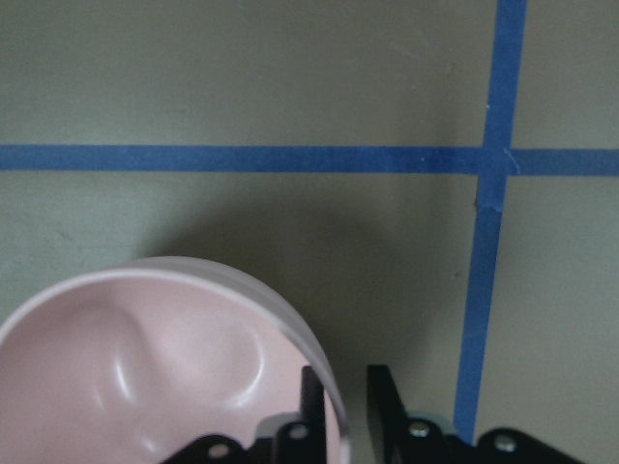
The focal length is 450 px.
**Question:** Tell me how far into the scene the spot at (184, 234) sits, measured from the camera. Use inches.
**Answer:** It's roughly 7.2 inches from the lens.

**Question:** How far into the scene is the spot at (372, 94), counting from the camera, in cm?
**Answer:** Looks like 16.3 centimetres.

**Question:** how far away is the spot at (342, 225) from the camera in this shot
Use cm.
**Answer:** It's about 17.7 centimetres away.

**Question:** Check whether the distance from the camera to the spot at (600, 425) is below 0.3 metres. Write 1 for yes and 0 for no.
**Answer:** 1

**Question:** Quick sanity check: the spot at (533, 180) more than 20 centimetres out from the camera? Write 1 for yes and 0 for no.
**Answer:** 0

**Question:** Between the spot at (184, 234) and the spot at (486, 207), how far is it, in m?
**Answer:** Estimated: 0.119 metres.

